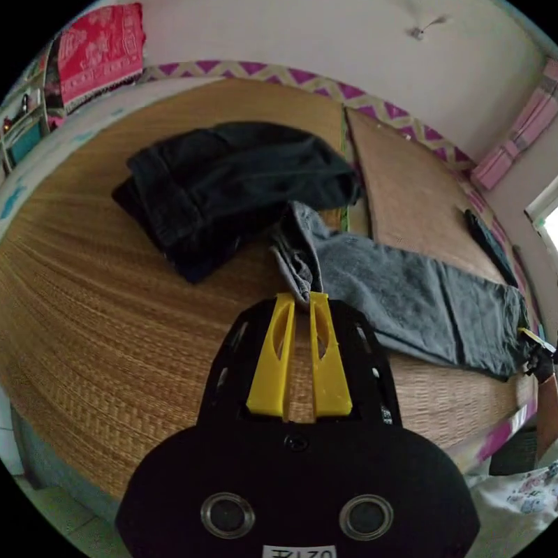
(1) Which of the point at <260, 259> and the point at <158, 318> is at the front, depth-wise?
Solution: the point at <158, 318>
(2) Is the point at <137, 299> set back farther from the camera than the point at <355, 372>?
Solution: yes
(3) Give me the direct distance from the point at <373, 288> to the point at <355, 372>.
Solution: about 292mm
(4) Work out how far the point at <260, 259> is from the point at <210, 162>.
Solution: about 167mm
(5) What's the camera's distance to the point at <334, 343>?
Solution: about 82mm
(6) Guess how far the point at <210, 162> is from the lens.
Solution: about 257mm
(7) I need the actual distance from the point at <137, 299> to the point at <334, 343>, not the on-screen one.
Solution: about 273mm
(8) Depth reading at the point at <373, 288>?
Solution: about 323mm
